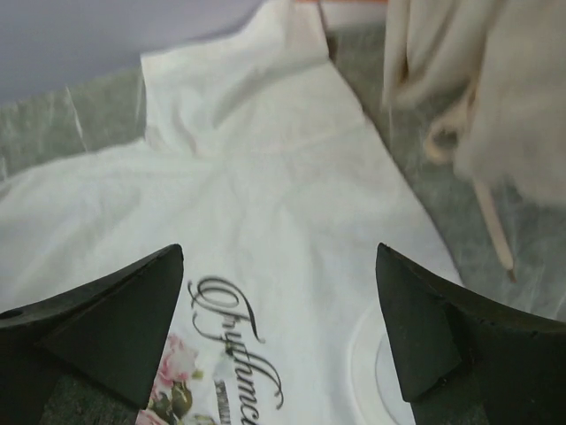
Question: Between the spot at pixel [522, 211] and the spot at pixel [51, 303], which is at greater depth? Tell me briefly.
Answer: Looks like the spot at pixel [522, 211].

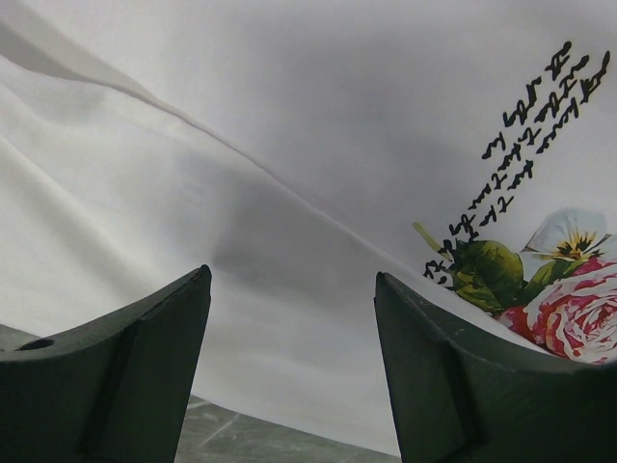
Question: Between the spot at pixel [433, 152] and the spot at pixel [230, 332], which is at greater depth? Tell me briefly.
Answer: Looks like the spot at pixel [230, 332].

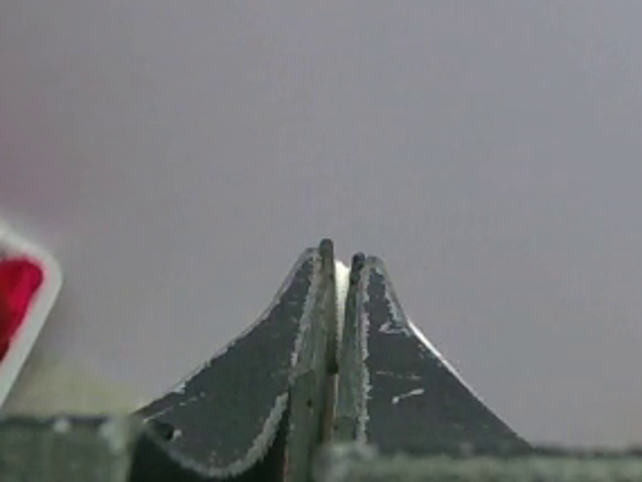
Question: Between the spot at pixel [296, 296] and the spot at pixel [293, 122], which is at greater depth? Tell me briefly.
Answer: Looks like the spot at pixel [293, 122].

